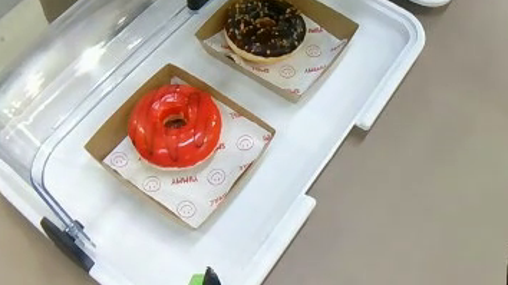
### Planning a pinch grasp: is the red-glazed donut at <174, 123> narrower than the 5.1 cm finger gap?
nope

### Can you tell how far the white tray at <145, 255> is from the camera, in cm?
45.1

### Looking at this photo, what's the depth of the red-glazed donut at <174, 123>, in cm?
49.7

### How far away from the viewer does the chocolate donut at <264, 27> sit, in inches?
22.7

